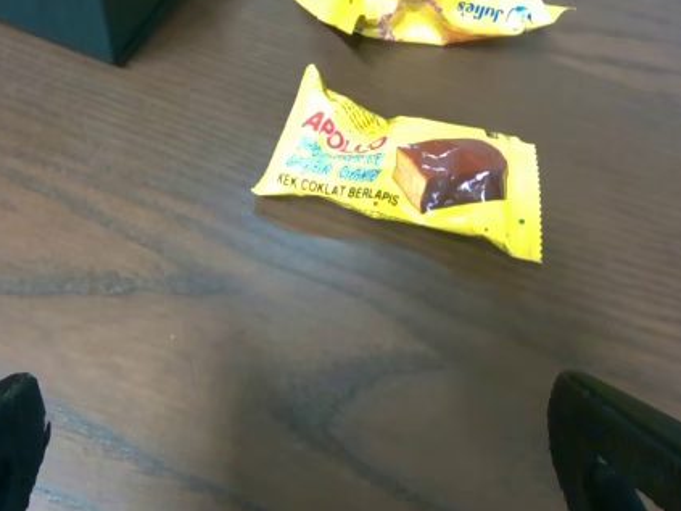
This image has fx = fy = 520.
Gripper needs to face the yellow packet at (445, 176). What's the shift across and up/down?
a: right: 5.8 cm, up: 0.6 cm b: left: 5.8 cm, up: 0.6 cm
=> a
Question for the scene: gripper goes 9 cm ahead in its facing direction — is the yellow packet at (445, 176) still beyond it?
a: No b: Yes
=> b
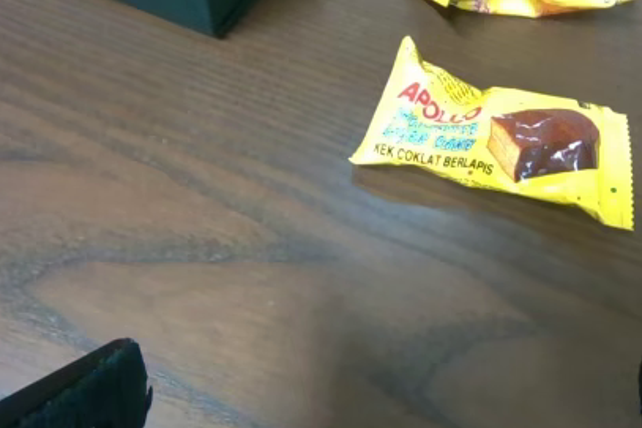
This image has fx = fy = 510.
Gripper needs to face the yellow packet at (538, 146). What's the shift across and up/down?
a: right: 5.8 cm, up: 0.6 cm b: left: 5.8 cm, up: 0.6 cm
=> a
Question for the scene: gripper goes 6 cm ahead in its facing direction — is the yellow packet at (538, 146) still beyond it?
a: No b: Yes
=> b
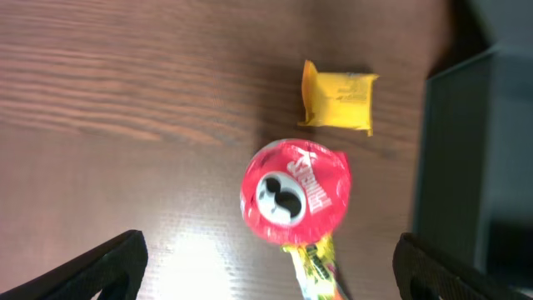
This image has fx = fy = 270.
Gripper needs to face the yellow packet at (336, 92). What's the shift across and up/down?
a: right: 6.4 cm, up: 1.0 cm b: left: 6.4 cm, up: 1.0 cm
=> a
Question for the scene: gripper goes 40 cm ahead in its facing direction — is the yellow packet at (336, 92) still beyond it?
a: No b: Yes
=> a
